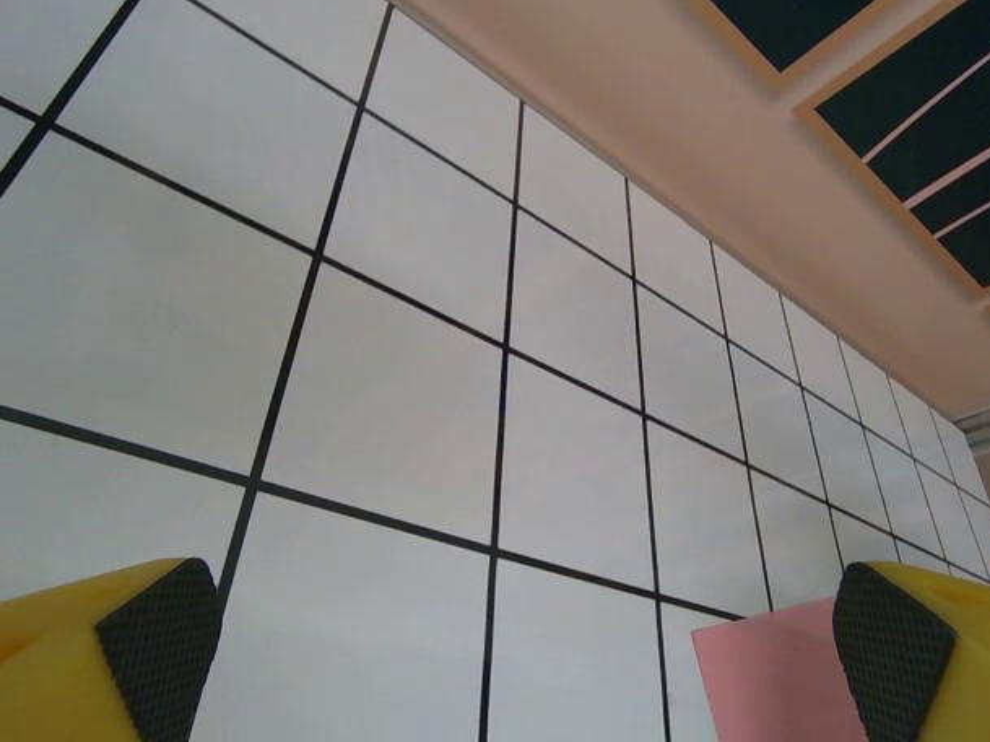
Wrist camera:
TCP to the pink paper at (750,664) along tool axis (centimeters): 15.8
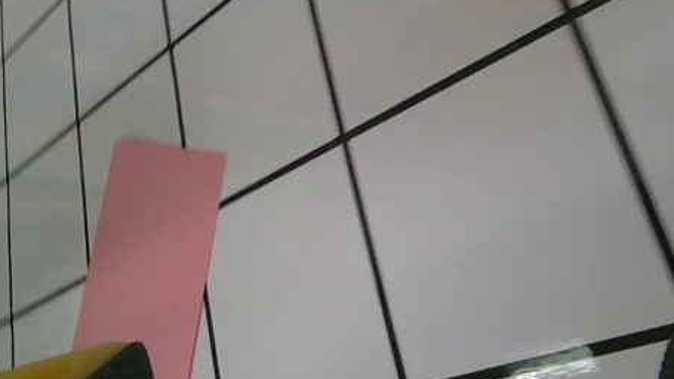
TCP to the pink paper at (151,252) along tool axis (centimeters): 18.1
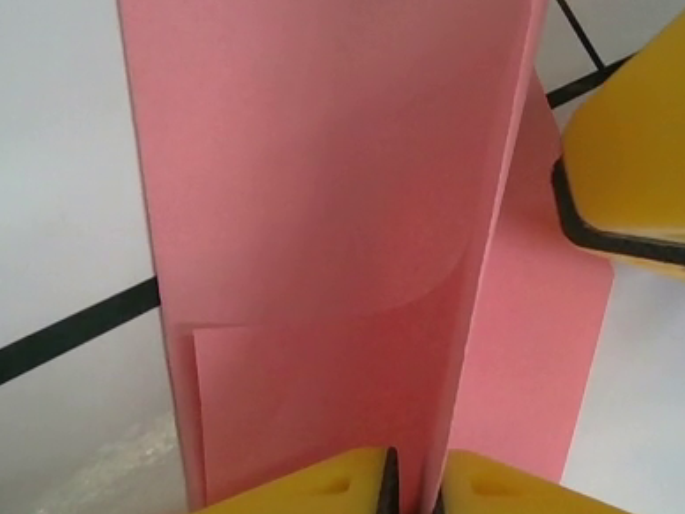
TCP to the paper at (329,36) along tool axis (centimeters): 6.6
